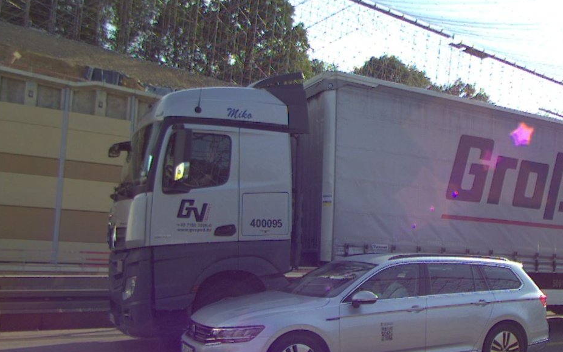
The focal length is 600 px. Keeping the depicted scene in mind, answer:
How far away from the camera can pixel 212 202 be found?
8.42 metres

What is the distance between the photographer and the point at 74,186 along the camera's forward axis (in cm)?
4977

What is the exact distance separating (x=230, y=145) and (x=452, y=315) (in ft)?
12.6

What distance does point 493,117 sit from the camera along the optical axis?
1053cm

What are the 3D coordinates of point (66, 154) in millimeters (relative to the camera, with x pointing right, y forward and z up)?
(-16459, 50180, 1436)

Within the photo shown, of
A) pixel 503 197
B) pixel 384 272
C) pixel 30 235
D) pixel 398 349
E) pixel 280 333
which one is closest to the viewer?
pixel 280 333

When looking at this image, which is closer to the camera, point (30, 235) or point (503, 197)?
point (503, 197)

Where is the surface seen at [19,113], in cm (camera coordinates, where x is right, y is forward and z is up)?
(-1945, 4952, 424)

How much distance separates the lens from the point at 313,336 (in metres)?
5.93

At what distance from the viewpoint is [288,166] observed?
379 inches

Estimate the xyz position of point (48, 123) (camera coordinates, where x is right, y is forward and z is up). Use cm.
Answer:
(-1768, 5019, 363)

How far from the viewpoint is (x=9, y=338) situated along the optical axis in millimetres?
9427

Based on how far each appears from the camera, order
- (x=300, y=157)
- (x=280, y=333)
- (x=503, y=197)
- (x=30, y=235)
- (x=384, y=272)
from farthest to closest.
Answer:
(x=30, y=235) > (x=503, y=197) > (x=300, y=157) > (x=384, y=272) > (x=280, y=333)

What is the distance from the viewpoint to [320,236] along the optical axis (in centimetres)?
906

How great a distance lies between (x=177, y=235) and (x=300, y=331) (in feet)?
9.47

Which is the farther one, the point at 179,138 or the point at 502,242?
the point at 502,242

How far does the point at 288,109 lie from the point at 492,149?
13.0 ft

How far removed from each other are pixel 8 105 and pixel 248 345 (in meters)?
48.1

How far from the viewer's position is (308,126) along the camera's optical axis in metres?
9.55

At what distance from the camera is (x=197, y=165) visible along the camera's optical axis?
28.8 feet

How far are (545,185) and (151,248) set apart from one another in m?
7.31

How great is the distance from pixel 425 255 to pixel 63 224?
45789mm
